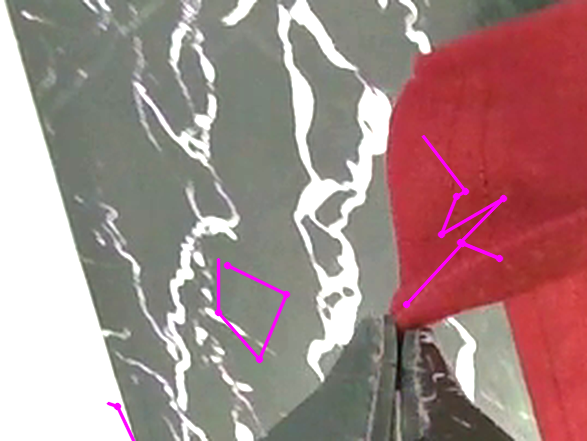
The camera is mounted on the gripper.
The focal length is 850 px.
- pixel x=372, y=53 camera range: 28.6 cm
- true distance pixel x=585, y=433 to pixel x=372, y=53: 14.1 cm
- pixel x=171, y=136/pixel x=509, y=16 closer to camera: pixel x=509, y=16
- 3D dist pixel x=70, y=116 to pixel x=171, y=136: 4.8 cm
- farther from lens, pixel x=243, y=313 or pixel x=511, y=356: pixel x=243, y=313
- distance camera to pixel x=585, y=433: 24.8 cm
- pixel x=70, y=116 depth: 35.0 cm
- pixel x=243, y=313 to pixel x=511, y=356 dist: 10.3 cm
